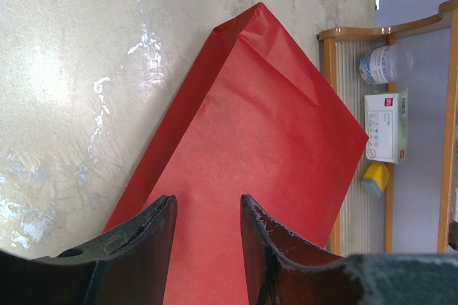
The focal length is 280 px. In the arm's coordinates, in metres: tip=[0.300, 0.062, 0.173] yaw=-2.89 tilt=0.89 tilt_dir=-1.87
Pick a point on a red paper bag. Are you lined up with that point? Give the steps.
Red paper bag: at (261, 136)
Where the gripper would land if lowered straight down: (153, 174)
Error right in the picture ~ 0.097 m
Error up in the picture ~ 0.030 m
Picture right, in the arm's axes = (cos(yaw), sin(yaw)) = (cos(-2.89), sin(-2.89)) = (-0.969, -0.249)
Picture up, in the arm's axes = (-sin(yaw), cos(yaw)) = (0.249, -0.969)
Move = error right * picture right + error up * picture up = 0.097 * (-0.969, -0.249) + 0.030 * (0.249, -0.969) = (-0.087, -0.053) m
Target = tip + move = (0.300, 0.062) + (-0.087, -0.053) = (0.213, 0.009) m
Length of the move = sqrt((-0.087)**2 + (-0.053)**2) = 0.102 m
Lined up (within 0.02 m)? 0.102 >= 0.02, so no
